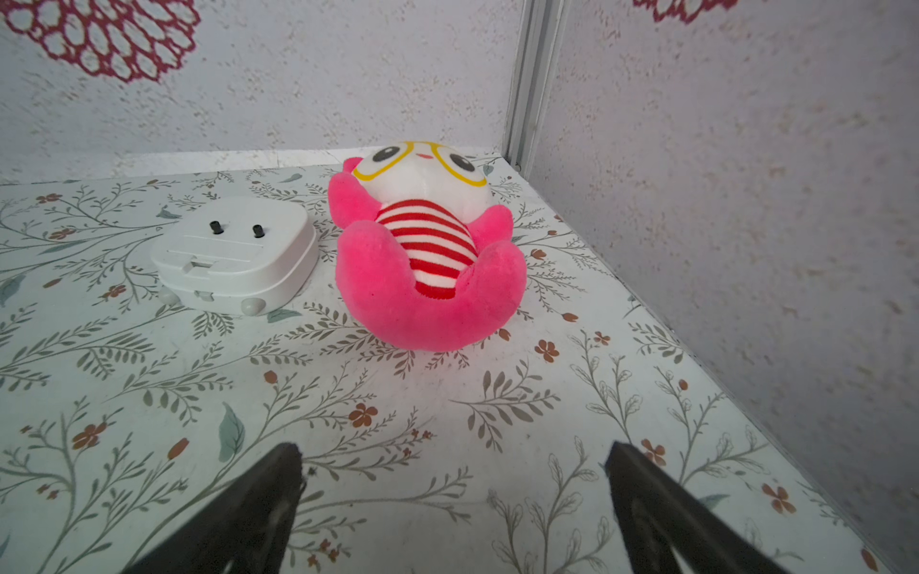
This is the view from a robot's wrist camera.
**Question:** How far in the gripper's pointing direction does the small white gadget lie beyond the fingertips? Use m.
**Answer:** 0.138

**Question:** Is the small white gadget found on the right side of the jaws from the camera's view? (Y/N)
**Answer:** N

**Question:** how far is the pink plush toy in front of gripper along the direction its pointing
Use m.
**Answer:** 0.117

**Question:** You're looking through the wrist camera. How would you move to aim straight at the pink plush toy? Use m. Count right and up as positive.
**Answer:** -0.019, +0.018

